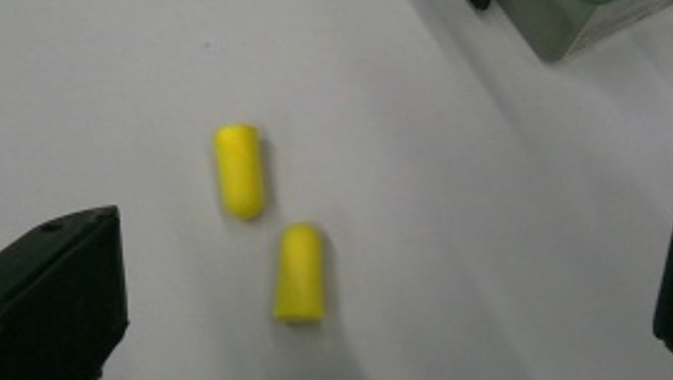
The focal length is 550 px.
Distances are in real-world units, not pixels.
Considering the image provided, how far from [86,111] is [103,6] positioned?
1.47 inches

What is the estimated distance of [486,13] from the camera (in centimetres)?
16.7

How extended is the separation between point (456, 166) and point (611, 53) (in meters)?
0.060

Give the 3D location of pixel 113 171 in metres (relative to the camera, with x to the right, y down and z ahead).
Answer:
(-0.064, -0.005, 0.155)

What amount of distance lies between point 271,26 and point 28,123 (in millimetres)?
78

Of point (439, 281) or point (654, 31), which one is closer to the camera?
point (439, 281)

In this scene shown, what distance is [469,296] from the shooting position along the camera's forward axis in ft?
0.461

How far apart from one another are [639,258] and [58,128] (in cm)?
16.6

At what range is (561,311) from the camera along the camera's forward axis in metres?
0.139

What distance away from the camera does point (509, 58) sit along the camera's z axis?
0.162 metres

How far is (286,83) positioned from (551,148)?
0.257 feet

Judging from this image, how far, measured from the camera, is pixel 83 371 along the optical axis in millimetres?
75

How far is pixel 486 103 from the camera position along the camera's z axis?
0.158 meters

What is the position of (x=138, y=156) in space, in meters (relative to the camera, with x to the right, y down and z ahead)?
(-0.057, -0.010, 0.156)

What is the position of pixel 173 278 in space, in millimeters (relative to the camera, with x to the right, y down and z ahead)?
(-43, 24, 145)

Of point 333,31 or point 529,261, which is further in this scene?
point 333,31

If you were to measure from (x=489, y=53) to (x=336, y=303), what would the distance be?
3.41 inches

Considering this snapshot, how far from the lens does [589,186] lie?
0.149 metres

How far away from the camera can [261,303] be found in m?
0.142

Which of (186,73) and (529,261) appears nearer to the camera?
(529,261)

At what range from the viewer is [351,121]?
15.7 cm
